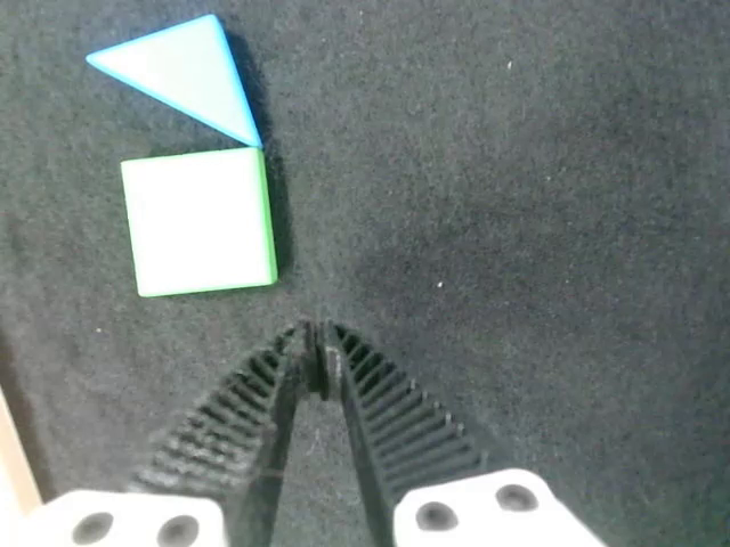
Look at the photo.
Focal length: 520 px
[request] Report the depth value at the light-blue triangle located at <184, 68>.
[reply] 0.128 metres
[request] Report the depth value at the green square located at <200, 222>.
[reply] 0.132 metres
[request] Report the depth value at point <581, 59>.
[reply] 0.132 metres
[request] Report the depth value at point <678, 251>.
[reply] 0.136 metres
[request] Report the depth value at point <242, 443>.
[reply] 0.090 metres
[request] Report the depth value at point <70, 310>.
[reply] 0.145 metres
